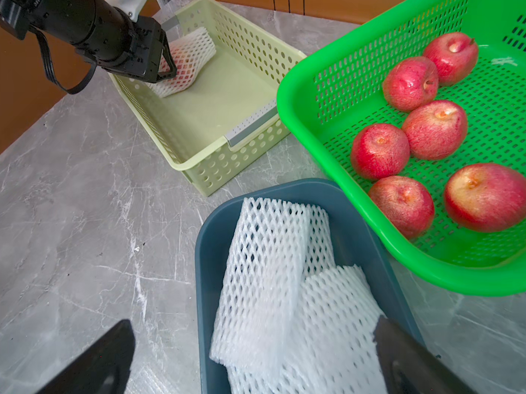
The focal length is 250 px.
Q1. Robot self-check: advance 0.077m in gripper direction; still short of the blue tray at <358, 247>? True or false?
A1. True.

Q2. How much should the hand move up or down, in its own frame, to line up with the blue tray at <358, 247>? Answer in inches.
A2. Move the gripper 2.6in down.

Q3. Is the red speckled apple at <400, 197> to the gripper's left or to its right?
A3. Confirmed: right.

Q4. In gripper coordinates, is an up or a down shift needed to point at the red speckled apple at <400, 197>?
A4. Move the gripper down.

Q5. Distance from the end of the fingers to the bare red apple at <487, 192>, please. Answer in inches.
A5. It measures 9.6in.

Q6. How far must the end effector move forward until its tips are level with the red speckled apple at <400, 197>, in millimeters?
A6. Estimated 150mm.

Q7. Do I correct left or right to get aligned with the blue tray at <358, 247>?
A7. Right, that's it.

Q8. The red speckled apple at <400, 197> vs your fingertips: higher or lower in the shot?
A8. The red speckled apple at <400, 197> is higher in the shot.

